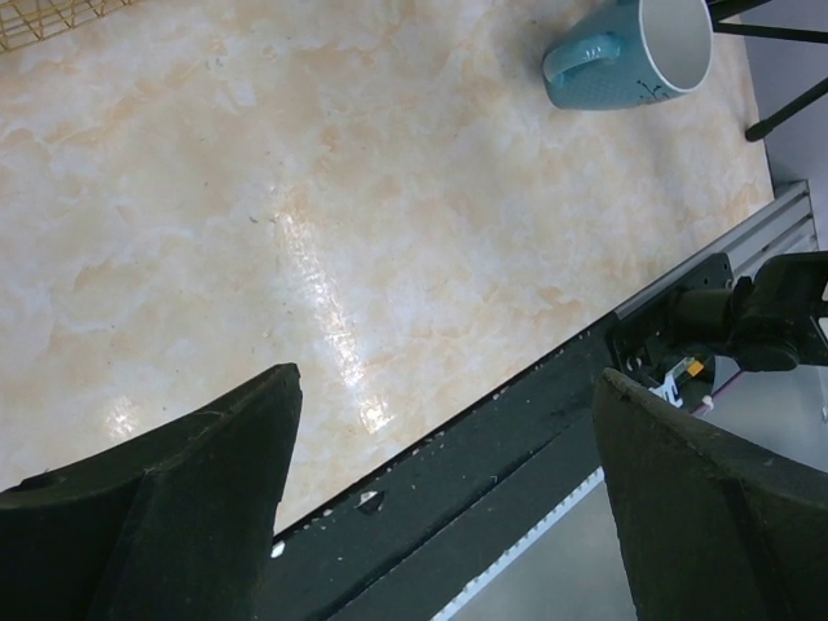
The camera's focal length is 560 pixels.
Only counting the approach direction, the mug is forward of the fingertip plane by 28 cm.
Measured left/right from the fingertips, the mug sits 12 cm right.
